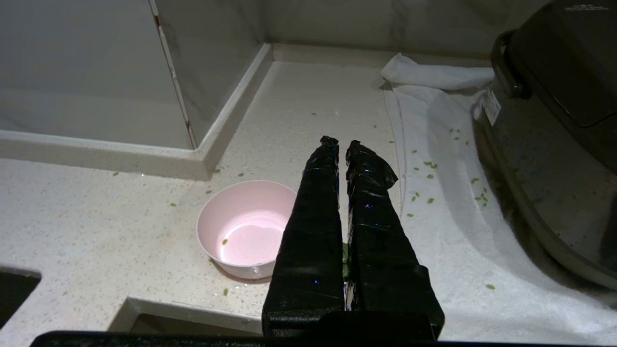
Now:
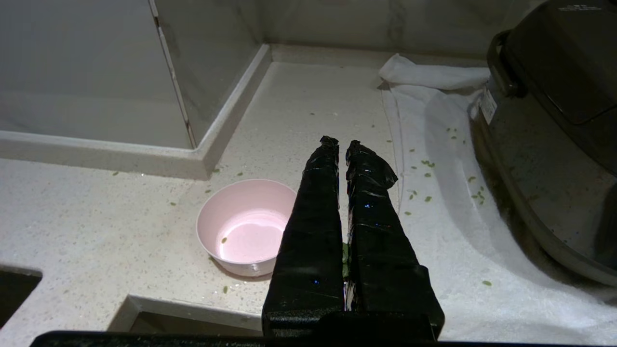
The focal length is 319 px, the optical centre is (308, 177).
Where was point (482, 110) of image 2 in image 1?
[485, 111]
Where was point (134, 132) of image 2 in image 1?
[134, 132]
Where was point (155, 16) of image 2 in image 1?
[155, 15]
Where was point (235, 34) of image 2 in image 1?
[236, 33]
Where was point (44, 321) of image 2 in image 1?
[42, 323]
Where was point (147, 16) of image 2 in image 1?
[147, 15]
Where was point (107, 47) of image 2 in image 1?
[107, 47]
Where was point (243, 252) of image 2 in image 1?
[243, 254]
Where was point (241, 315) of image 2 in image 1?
[242, 318]
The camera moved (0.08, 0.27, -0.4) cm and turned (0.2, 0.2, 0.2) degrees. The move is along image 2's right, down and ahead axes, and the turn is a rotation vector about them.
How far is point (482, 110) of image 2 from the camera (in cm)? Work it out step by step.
In image 1: (485, 111)
Lens distortion: small
Without the rotation = (485, 111) rotated by (-0.2, -0.2, -0.2) degrees = (483, 112)
Shift in y = 112 - 110 = 2 px, too small to triangulate
Depth ~ 44.5 cm
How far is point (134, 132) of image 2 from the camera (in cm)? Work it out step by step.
In image 1: (134, 132)
Lens distortion: small
Without the rotation = (134, 132) rotated by (-0.2, -0.2, -0.2) degrees = (132, 134)
Shift in x = 132 - 134 = -2 px, too small to triangulate
Depth ~ 41.6 cm
